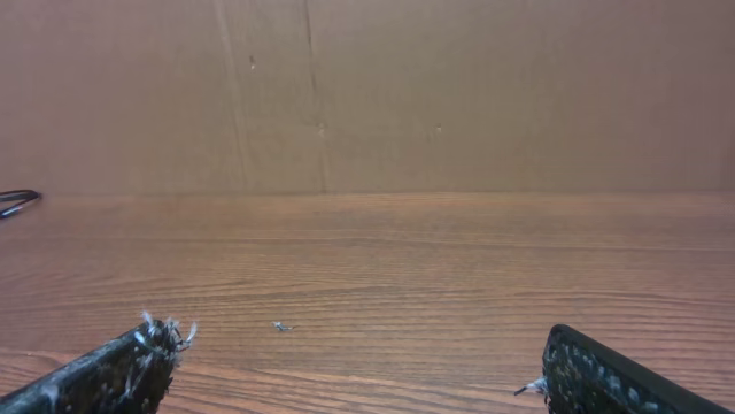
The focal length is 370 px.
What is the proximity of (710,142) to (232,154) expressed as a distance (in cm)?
75.1

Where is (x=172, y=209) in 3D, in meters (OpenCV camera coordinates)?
(-0.332, 0.008, 0.644)

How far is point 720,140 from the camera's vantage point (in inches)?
21.16

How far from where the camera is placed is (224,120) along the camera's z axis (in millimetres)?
637

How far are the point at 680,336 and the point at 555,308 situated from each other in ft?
0.322

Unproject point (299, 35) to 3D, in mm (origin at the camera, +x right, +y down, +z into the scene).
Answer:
(-98, -257, 560)

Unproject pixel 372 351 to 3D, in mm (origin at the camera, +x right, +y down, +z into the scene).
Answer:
(8, 130, 332)

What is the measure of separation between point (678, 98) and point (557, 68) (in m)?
0.174

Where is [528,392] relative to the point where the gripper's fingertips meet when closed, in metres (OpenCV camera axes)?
(0.127, 0.109, 0.189)

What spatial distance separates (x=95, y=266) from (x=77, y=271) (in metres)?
0.021

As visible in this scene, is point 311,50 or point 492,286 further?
point 311,50

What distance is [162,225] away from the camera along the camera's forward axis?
0.591 meters

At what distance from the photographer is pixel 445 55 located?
1.782ft

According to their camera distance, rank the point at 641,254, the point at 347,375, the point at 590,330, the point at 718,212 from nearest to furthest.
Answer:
the point at 347,375 < the point at 590,330 < the point at 641,254 < the point at 718,212

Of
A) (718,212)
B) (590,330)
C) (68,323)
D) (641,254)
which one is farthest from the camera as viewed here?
(718,212)

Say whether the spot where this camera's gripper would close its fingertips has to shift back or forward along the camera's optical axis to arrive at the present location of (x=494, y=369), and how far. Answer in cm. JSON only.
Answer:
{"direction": "forward", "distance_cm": 21.1}

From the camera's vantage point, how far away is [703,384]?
0.280m

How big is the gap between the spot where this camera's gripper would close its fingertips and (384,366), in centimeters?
24.5

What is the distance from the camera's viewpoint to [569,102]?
54.5cm

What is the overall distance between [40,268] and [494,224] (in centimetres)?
62.3

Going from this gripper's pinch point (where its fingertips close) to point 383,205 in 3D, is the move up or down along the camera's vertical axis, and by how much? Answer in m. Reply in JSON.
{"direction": "up", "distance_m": 0.035}

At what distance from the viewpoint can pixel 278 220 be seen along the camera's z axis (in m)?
0.578

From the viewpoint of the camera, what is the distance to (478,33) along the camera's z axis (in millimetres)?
524

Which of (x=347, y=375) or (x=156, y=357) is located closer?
(x=156, y=357)

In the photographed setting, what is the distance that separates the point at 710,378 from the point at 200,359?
1.369ft

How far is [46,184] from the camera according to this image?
754 mm

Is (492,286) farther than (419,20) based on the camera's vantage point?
No
